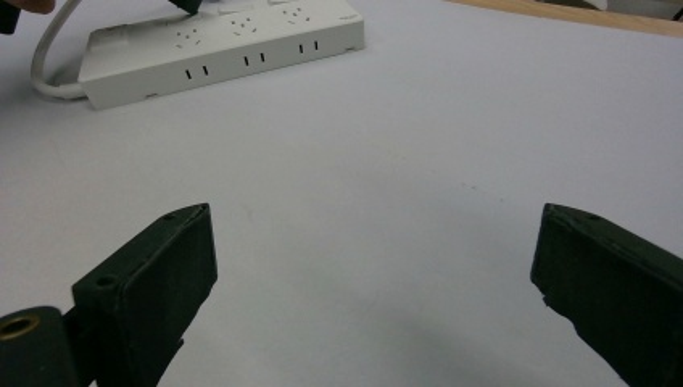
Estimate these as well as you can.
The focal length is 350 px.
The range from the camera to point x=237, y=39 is 26.4 centimetres.
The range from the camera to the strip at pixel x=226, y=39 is 26.5 centimetres.
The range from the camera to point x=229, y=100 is 25.3 centimetres.
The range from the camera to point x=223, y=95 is 25.8 centimetres.
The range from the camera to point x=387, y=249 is 16.2 centimetres.
